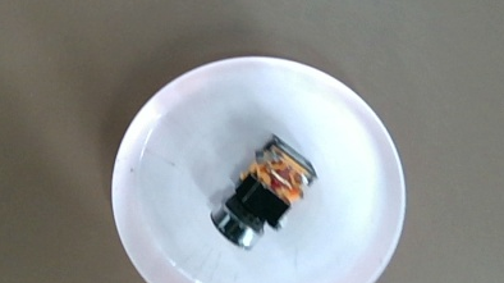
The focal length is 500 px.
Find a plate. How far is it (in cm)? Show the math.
Position in the image: (186, 147)
Edges: (131, 257), (386, 130)
Size in pixels = √((386 - 131)² + (257 - 130)²) = 285 px
True size ≈ 18.6 cm
Depth = focal length · true size / size in pixels = 500 · 18.6 / 285 = 32.6 cm
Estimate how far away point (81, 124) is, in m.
0.336
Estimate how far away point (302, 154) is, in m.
0.321
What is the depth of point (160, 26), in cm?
31.6
